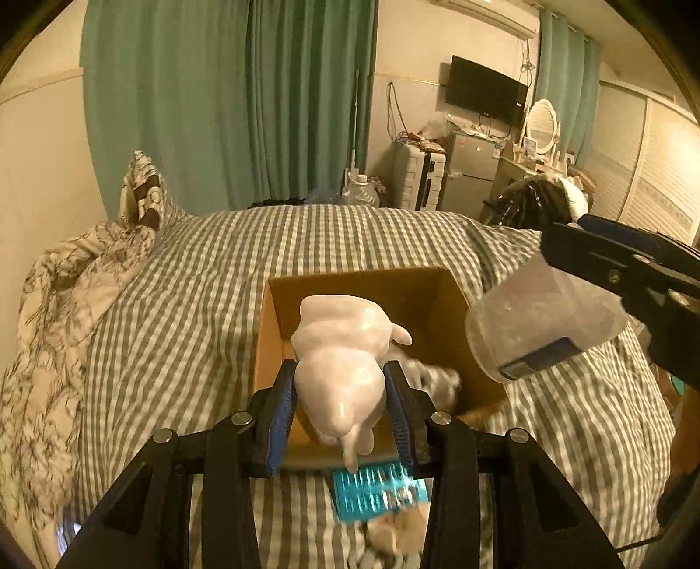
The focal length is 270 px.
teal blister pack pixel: (x=376, y=490)
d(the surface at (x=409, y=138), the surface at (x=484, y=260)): 168.3 cm
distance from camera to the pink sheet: not in view
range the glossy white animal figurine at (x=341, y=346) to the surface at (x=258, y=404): 4.1 cm
